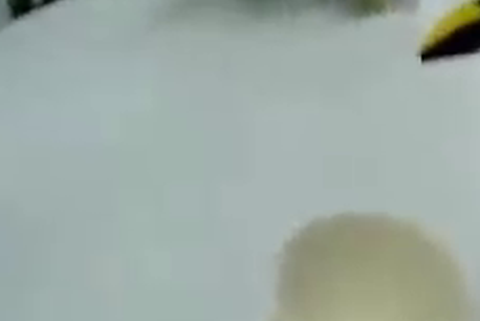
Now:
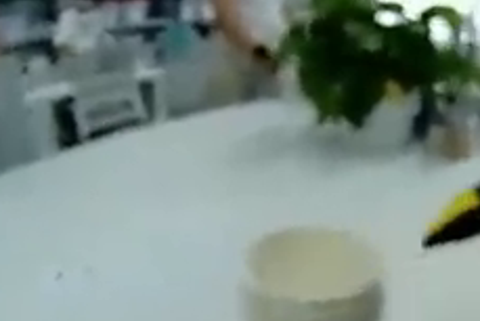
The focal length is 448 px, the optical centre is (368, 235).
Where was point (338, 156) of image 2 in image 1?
[255, 8]
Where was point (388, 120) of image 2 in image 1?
out of view
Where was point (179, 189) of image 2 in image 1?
[101, 48]
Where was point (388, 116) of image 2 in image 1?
out of view
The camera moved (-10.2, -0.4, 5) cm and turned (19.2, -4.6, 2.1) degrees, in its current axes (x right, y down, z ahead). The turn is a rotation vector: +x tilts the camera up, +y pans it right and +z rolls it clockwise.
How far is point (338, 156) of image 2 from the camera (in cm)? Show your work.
In image 1: (255, 8)
Lens distortion: too large to triangulate
Estimated depth: about 78.9 cm
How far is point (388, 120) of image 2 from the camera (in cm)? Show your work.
In image 1: out of view, so can't triangulate
Estimated depth: about 78.4 cm
